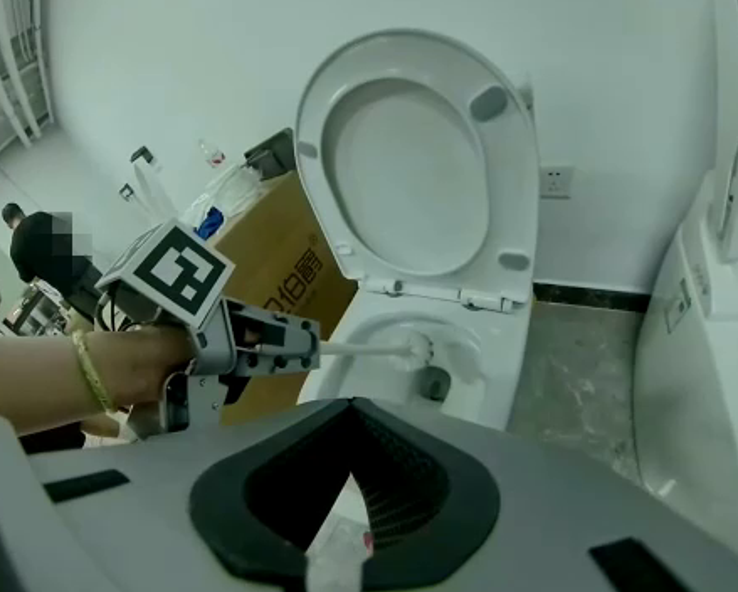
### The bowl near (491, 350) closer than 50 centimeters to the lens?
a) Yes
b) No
a

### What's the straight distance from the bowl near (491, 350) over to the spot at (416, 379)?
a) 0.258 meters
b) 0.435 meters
a

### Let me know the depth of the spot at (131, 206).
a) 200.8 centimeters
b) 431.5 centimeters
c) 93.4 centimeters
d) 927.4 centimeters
a

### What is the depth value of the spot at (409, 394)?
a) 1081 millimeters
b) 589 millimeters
b

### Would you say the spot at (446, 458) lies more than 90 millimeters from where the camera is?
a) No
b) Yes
a

